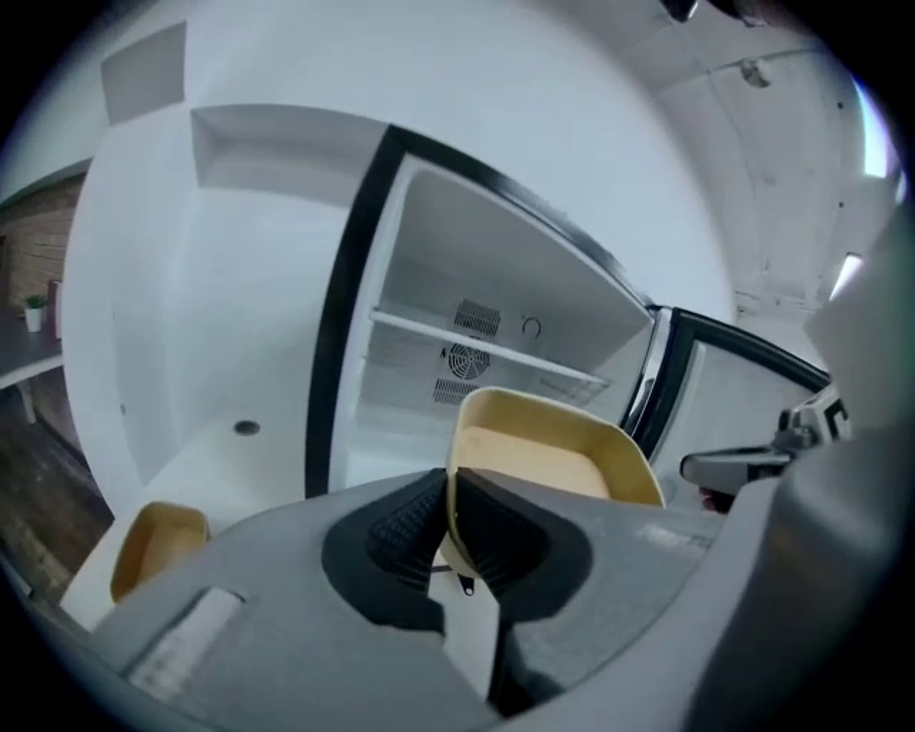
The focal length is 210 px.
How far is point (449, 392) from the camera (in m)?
0.412
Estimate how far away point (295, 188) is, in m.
0.372
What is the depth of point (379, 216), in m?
0.123
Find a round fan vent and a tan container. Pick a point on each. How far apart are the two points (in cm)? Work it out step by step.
Round fan vent: pixel (468, 362), depth ≈ 40.1 cm
Tan container: pixel (541, 441), depth ≈ 16.7 cm
Gap in the image plane ≈ 8.3 cm
Depth gap = 40.1 - 16.7 = 23.4 cm
Straight-line distance = √(gap in the image plane² + depth gap²) = √(8.3² + 23.4²) = 24.8 cm
